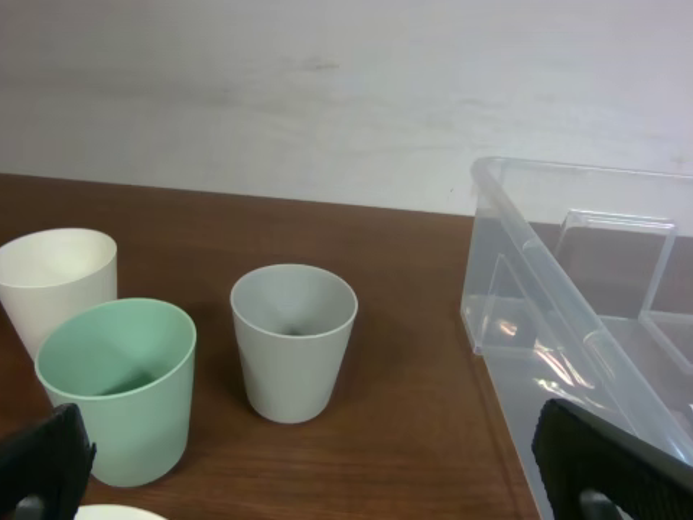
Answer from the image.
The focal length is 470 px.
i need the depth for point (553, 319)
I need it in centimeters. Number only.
23.7
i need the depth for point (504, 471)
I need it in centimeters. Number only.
29.5
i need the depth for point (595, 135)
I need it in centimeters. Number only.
59.1
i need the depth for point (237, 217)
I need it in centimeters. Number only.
56.5
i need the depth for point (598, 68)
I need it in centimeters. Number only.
55.5
